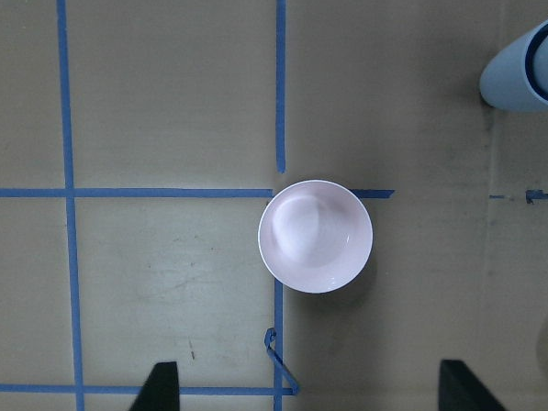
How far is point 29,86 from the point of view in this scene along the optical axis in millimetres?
475

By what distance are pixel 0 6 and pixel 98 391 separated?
1.485 feet

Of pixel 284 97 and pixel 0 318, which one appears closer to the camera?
pixel 284 97

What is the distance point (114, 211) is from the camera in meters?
0.488

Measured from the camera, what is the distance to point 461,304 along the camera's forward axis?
0.491 metres

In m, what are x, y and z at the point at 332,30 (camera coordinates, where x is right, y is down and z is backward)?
(0.064, -0.189, -0.461)

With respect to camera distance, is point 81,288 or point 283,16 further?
point 81,288

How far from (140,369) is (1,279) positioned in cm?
19.4

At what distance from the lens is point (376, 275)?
0.490 m

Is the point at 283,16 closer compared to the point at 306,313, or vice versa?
the point at 283,16

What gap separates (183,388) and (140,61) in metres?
0.383

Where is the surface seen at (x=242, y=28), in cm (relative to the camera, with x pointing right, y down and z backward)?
(-3.4, -19.2, -46.3)

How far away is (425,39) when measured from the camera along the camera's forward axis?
0.460 m

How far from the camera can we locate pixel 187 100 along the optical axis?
1.551ft

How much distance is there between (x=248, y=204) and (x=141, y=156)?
0.131 meters

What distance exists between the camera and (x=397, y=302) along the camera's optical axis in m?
0.492

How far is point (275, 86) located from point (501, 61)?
226mm

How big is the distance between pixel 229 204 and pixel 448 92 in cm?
27.2

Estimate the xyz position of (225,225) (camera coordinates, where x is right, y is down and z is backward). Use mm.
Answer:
(-56, 23, -487)

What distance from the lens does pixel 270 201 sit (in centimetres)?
48.4

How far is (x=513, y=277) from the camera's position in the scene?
1.594 feet
